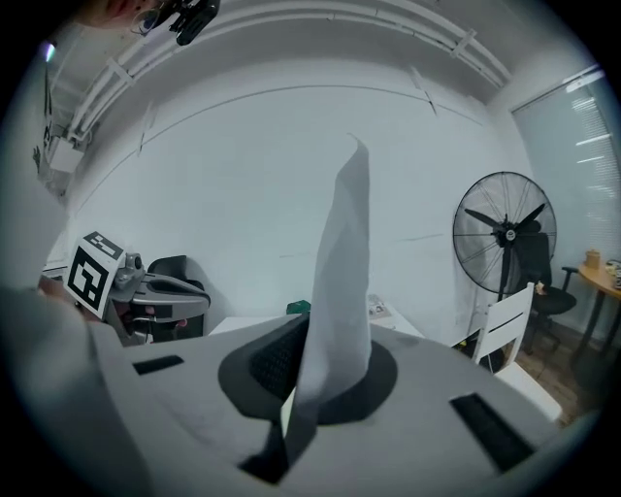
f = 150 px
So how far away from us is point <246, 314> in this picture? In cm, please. 77.9 cm
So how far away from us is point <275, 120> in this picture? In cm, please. 71.4 cm
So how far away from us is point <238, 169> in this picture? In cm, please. 73.0 cm
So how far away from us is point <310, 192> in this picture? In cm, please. 74.6 cm
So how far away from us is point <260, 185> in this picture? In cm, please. 73.9 cm
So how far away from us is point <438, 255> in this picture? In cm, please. 77.1 cm
